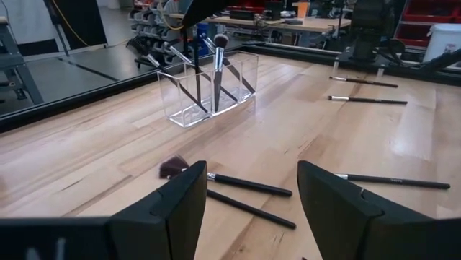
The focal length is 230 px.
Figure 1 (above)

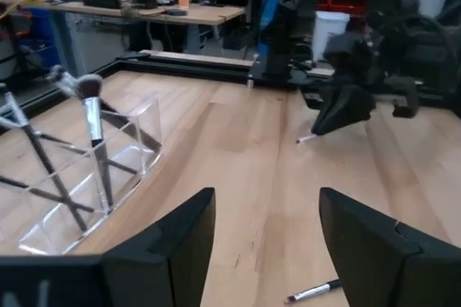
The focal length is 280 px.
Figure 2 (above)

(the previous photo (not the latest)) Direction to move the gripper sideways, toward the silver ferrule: right.
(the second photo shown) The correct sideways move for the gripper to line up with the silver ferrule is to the left.
